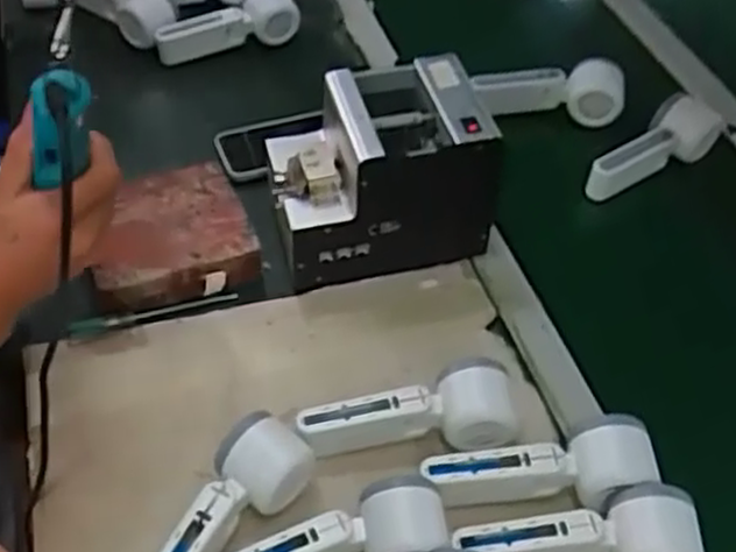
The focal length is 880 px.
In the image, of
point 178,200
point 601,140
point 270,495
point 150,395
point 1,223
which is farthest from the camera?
point 601,140

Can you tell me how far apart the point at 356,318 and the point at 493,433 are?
0.159 m

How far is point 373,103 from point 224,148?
18.4cm

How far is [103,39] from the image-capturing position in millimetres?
977

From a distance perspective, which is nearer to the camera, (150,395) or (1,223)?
(1,223)

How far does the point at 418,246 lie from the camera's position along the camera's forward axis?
30.14 inches

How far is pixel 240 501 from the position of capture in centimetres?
61.2

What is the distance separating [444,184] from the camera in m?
0.717

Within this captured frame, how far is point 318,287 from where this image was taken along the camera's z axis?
773 millimetres

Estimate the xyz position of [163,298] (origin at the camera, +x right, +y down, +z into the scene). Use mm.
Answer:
(-175, 19, 743)

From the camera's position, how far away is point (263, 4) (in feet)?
3.175

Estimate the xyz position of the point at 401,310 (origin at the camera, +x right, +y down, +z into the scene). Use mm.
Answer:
(29, 30, 759)

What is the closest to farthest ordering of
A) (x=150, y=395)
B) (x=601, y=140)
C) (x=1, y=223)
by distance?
(x=1, y=223)
(x=150, y=395)
(x=601, y=140)

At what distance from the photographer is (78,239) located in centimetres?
55.8

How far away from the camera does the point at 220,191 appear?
2.581 feet

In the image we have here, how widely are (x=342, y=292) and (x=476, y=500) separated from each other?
22.0 centimetres

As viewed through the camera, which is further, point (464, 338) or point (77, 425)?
point (464, 338)

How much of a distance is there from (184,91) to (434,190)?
0.378 m

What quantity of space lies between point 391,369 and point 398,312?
0.059 meters

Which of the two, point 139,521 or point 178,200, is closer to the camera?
point 139,521

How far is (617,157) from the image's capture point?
0.842 meters

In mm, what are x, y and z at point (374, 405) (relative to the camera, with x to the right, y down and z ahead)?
(5, 97, 655)

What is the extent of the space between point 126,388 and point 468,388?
273 millimetres
